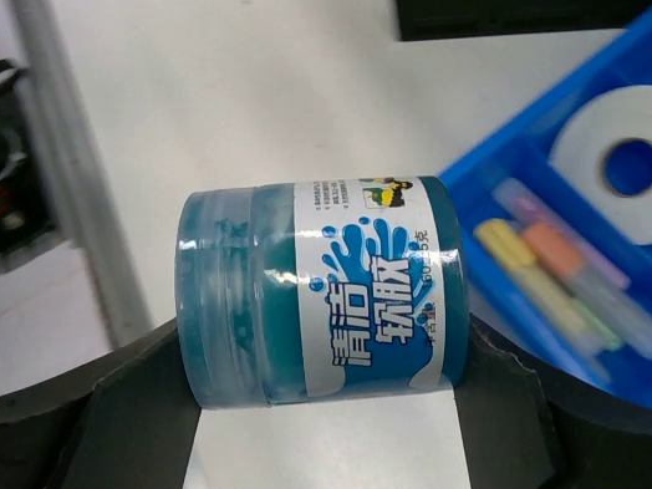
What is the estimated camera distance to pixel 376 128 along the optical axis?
0.44 meters

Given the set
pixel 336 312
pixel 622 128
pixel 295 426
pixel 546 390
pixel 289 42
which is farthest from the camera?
pixel 289 42

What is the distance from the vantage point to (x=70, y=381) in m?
0.09

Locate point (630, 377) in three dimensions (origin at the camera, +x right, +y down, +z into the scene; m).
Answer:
(0.206, 0.090, 0.313)

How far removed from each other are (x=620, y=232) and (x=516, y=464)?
267mm

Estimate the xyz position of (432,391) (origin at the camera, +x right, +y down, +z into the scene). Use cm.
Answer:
(2.8, 3.9, 12.7)

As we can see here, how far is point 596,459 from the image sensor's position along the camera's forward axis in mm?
58

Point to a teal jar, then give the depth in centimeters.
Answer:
[322,288], 11.3 centimeters

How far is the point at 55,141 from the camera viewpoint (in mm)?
545

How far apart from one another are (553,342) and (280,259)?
218 millimetres

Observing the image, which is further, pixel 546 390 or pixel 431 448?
pixel 431 448

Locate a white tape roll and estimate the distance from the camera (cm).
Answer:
[633,159], 33.7 cm

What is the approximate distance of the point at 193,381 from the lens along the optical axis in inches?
4.70

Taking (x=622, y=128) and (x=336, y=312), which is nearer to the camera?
(x=336, y=312)

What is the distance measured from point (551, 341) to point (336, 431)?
0.17m

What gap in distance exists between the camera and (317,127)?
1.491 ft

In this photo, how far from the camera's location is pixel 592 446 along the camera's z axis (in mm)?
59

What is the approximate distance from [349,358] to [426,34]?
1.333 ft

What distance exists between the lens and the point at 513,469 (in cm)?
8.8
